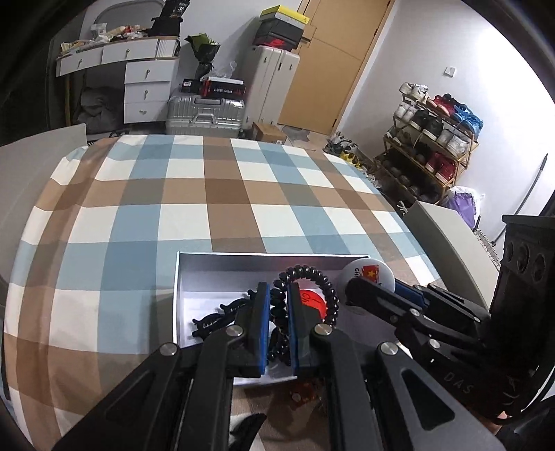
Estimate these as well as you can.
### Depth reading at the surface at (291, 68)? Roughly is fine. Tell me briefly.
About 1127 mm.

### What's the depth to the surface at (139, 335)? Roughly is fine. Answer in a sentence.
It's about 143 mm away.

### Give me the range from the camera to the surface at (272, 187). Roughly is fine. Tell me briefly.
Close to 353 mm.

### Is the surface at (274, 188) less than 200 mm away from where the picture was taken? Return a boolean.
False

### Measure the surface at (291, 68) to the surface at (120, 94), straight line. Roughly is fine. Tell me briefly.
1273 mm or so.

